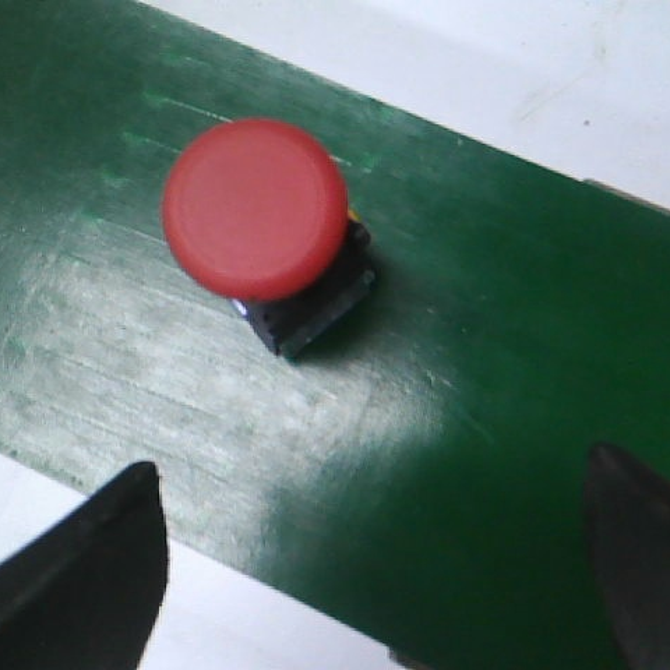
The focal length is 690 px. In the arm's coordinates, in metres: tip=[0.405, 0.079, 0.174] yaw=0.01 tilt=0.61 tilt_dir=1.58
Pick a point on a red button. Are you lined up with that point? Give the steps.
Red button: at (254, 196)
Going straight down, the gripper lands at: (383, 503)
Error right in the image ≈ -0.023 m
Error up in the image ≈ 0.059 m
Image right, in the arm's axes = (cos(yaw), sin(yaw)) = (cos(0.01), sin(0.01)) = (1.000, 0.010)
Image up, in the arm's axes = (-sin(yaw), cos(yaw)) = (-0.010, 1.000)
Move = error right · image right + error up · image up = -0.023 · (1.000, 0.010) + 0.059 · (-0.010, 1.000) = (-0.024, 0.059) m
Goal = tip + move = (0.405, 0.079) + (-0.024, 0.059) = (0.381, 0.138) m
Length of the move = √((-0.024)² + 0.059²) = 0.064 m
Lined up (within 0.02 m)? 0.064 ≥ 0.02, so no
